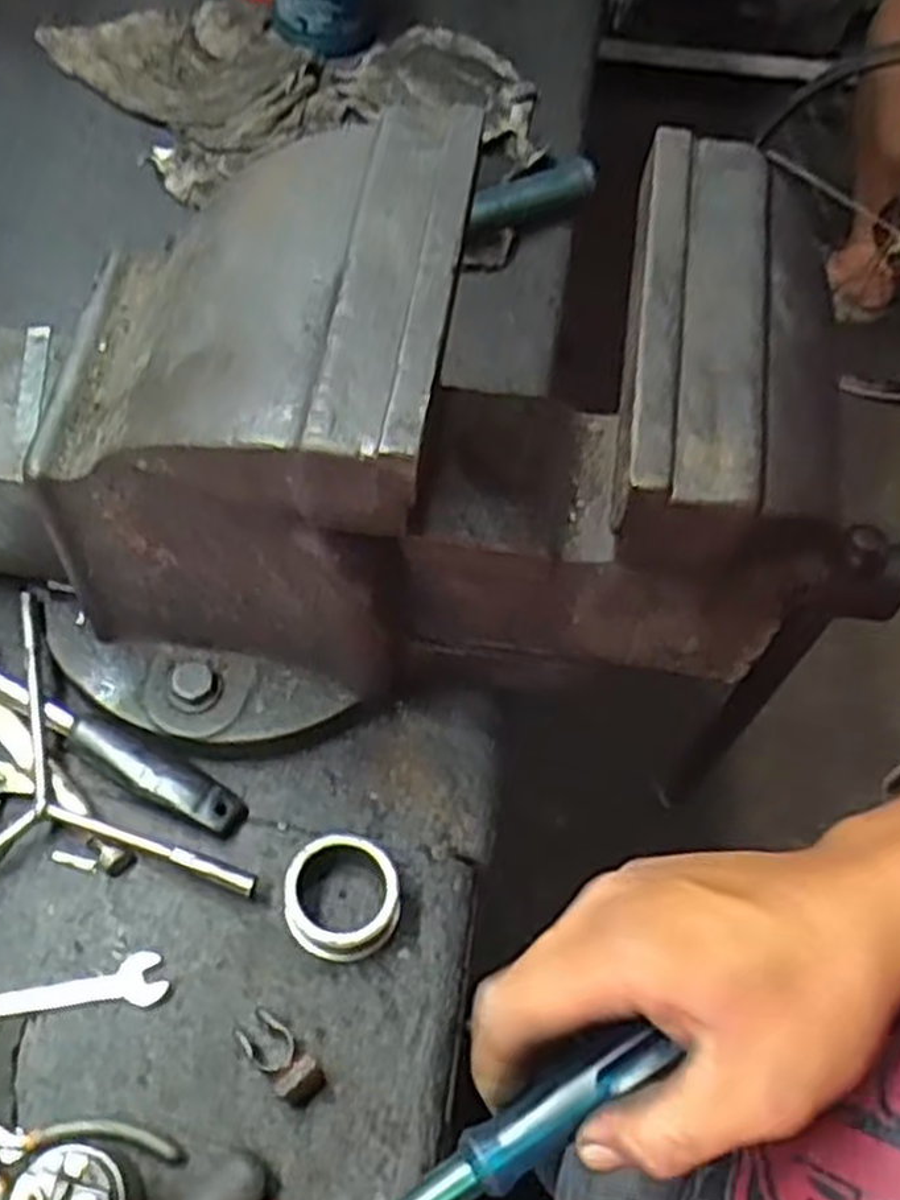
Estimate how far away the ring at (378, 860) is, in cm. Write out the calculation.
Edge pixels: (341, 834), (341, 963)
Actual size ≈ 7.1 cm
Size in the image = 963 - 834 = 129 px
Focal length ≈ 1030 px
Distance from the camera = focal length · actual size / size in the image = 1030 · 7.1 / 129 = 56.7 cm
